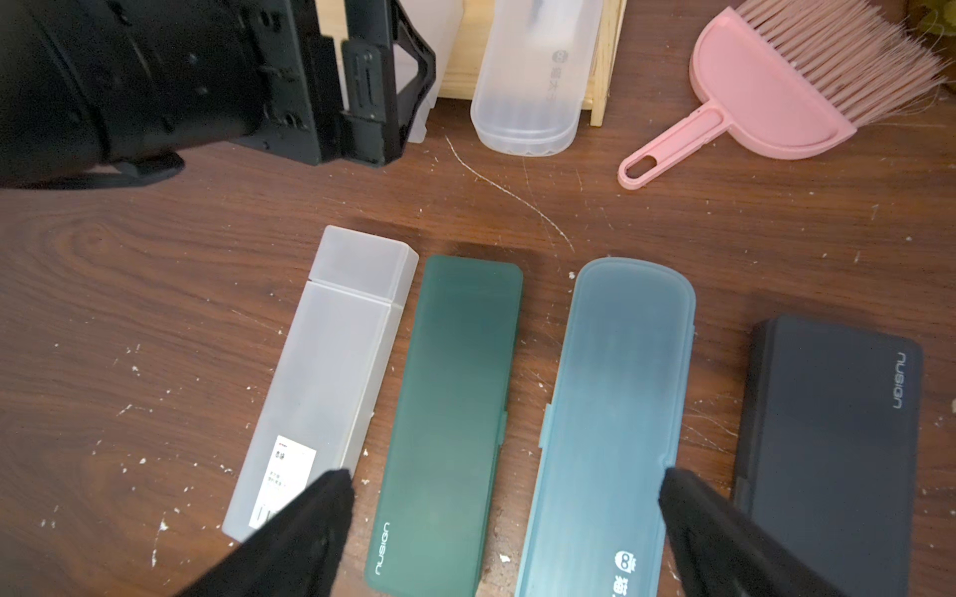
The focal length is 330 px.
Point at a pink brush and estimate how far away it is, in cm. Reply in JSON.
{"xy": [801, 69], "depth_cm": 23.9}
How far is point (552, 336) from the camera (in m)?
0.239
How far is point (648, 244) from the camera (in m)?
0.240
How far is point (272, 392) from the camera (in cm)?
24.5
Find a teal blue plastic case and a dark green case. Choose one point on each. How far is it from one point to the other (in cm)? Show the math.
Teal blue plastic case: pixel (615, 409), depth ≈ 20.8 cm
Dark green case: pixel (426, 548), depth ≈ 20.3 cm
Offset across the image ≈ 14.0 cm
Depth offset = 20.8 - 20.3 = 0.5 cm
Straight-line distance = sqrt(offset across the image^2 + depth offset^2) = sqrt(14.0^2 + 0.5^2) = 14.0 cm
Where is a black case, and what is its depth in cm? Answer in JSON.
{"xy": [824, 471], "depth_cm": 17.6}
